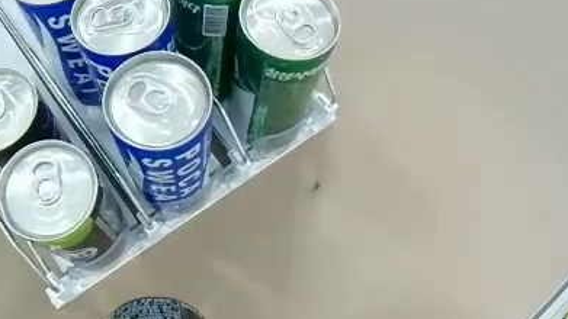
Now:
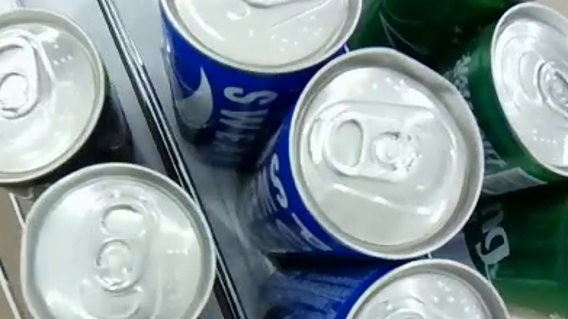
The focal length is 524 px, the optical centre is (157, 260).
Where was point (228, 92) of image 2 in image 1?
[52, 24]
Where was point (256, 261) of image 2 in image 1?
hidden
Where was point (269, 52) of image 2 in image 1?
out of view
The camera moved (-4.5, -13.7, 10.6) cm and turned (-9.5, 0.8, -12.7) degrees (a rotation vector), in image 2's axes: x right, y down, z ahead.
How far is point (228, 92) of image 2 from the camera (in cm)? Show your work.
In image 1: (52, 24)
Lens distortion: too large to triangulate
Depth ≈ 13.2 cm
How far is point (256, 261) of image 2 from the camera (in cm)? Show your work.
In image 1: hidden, so can't triangulate
Depth ≈ 25.1 cm
